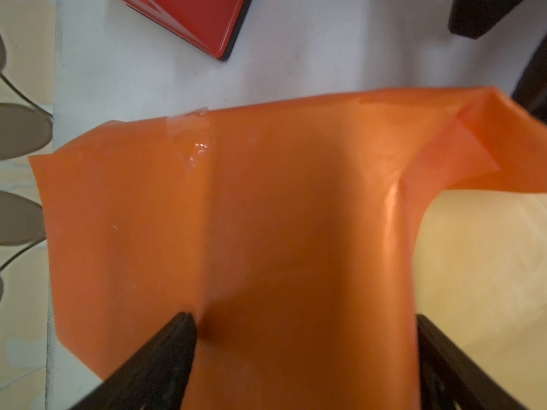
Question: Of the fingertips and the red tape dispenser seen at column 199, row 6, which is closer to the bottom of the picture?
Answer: the fingertips

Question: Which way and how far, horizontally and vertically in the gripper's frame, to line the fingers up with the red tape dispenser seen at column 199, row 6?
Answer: 6.4 centimeters left / 11.8 centimeters up

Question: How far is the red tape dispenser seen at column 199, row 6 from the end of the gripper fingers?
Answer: 18.5 centimeters

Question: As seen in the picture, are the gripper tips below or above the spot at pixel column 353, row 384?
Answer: above

